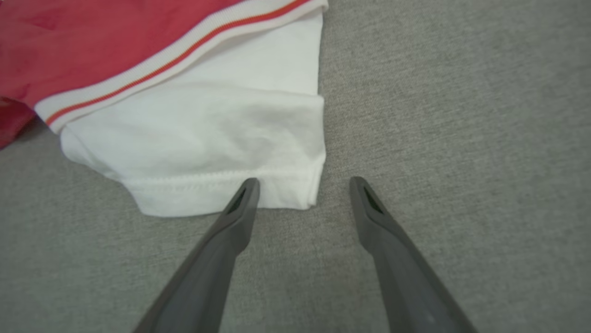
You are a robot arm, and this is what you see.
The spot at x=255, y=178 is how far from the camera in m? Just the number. 0.103
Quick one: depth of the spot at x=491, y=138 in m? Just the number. 0.093
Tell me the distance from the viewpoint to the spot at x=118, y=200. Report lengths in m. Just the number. 0.118
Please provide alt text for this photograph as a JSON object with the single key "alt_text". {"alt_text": "Two dark gripper fingers near red and white fabric lying on a grey surface."}
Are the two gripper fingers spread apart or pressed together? Spread apart
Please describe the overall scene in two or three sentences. The photograph shows red and white fabric lying on a plain grey surface, towards the upper left of the view. A white band with a red stripe runs along the edge of the red fabric, next to a plain white section. Two dark gripper fingers extend into view from the bottom.
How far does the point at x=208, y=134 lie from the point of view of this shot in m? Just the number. 0.098
